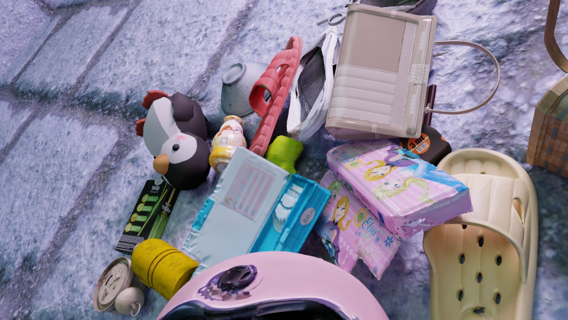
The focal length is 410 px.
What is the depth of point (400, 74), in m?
0.494
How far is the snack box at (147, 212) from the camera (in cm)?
77.7
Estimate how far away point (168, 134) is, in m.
0.700
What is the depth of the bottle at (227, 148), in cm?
72.9
